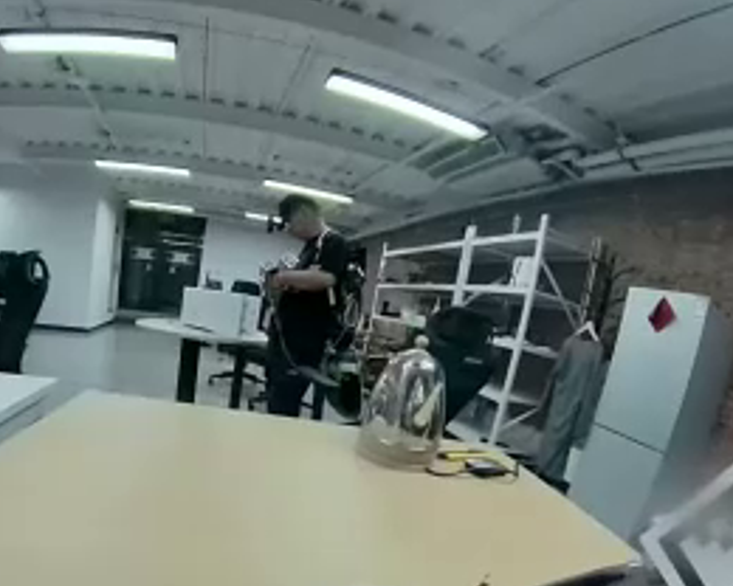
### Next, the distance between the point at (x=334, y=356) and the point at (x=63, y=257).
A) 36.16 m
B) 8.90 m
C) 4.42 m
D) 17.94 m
C

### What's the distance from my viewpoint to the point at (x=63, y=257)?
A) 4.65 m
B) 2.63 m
A

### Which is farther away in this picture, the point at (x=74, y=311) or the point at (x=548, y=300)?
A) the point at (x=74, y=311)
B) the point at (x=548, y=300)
A

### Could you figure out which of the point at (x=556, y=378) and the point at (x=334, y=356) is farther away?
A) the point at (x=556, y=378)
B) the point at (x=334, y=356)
A

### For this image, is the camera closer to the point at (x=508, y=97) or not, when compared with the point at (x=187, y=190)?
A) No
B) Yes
B

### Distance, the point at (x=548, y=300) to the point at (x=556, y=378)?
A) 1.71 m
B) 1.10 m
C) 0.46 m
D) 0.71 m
D

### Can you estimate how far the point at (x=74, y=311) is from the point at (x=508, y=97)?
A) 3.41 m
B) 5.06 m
B

